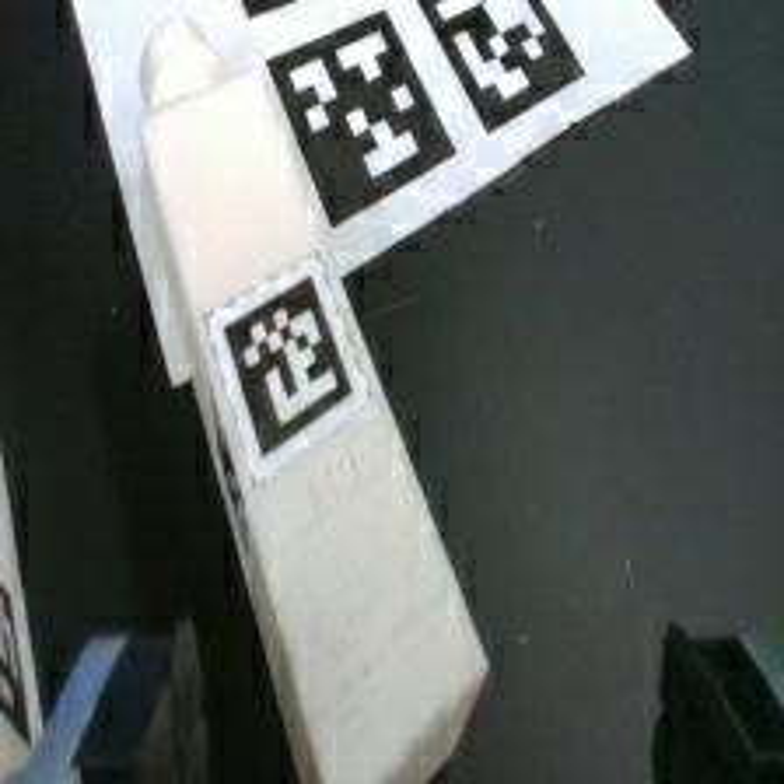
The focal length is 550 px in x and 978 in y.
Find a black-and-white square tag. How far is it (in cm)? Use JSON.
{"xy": [288, 362], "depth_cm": 11.4}
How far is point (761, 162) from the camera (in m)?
0.208
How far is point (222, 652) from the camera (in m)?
0.122
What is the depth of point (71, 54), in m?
0.180
